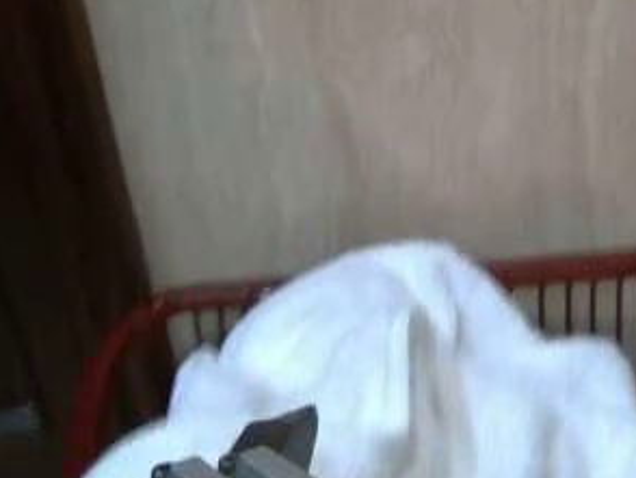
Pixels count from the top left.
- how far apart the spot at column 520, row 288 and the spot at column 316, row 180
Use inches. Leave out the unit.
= 5.9
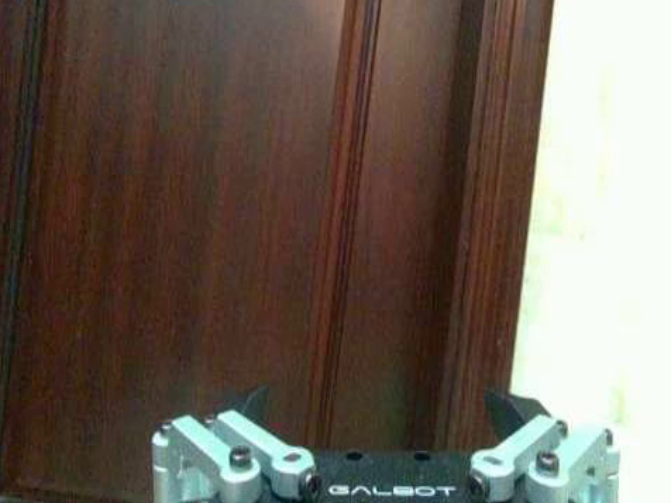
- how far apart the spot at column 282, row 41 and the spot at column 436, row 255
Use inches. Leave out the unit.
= 11.7
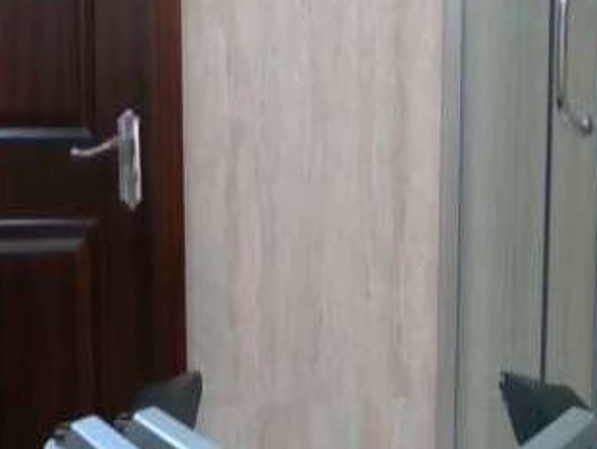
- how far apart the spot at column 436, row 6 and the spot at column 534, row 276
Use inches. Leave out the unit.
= 19.6
